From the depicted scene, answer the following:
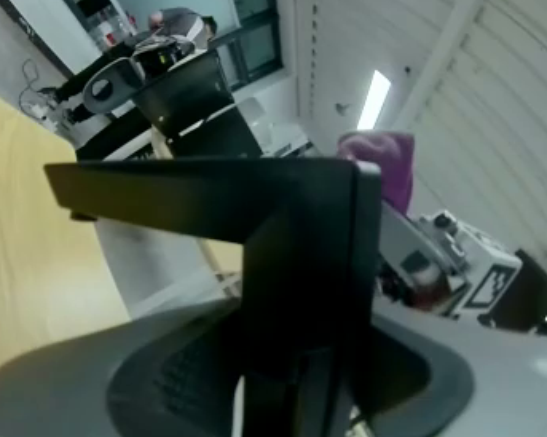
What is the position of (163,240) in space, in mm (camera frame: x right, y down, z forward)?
(-1098, 232, 2305)

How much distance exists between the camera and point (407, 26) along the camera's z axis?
1.401 meters

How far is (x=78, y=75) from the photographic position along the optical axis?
1252 millimetres

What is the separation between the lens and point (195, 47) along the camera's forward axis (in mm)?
1433

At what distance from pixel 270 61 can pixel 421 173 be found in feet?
8.992

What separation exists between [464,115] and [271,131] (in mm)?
2744

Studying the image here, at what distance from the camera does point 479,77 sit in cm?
117.2

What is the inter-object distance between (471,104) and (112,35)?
313.8cm

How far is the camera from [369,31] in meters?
1.784

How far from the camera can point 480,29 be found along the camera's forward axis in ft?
3.061

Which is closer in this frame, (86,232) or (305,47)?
(86,232)

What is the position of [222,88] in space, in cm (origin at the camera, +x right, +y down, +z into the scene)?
(-27.1, -67.1, 112.0)

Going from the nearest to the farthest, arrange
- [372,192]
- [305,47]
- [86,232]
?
[372,192] → [86,232] → [305,47]

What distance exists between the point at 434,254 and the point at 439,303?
5.6 cm

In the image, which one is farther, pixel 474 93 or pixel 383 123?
pixel 383 123

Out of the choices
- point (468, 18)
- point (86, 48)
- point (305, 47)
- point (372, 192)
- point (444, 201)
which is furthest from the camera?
point (305, 47)

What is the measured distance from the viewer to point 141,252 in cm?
179.7

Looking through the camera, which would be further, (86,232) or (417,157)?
(417,157)

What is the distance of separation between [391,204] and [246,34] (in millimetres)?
3422

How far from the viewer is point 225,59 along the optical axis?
9.113 feet

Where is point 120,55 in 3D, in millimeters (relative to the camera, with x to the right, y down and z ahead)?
(-1074, -1089, 1261)

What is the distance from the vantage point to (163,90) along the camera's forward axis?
94.2 centimetres

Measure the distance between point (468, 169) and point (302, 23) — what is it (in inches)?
100.98
